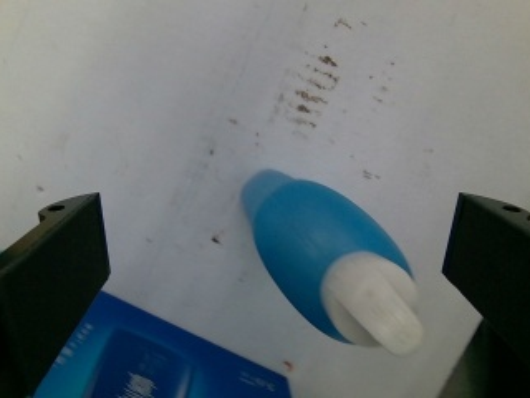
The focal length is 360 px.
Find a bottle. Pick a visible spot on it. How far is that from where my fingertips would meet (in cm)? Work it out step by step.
Where the fingertips would meet: pixel (274, 222), depth ≈ 11.4 cm
Bottle: pixel (335, 261), depth ≈ 14.0 cm
Ahead = object depth − fingertip depth = 14.0 − 11.4 = 2.6 cm
Right of the fingertips ≈ 2.6 cm
Down from the fingertips ≈ 1.7 cm
Straight-line distance = √(ahead² + right² + down²) = √(2.6² + 2.6² + 1.7²) = 4.1 cm
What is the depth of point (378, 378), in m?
0.334
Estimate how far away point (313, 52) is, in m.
0.301
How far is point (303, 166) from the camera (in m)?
0.311
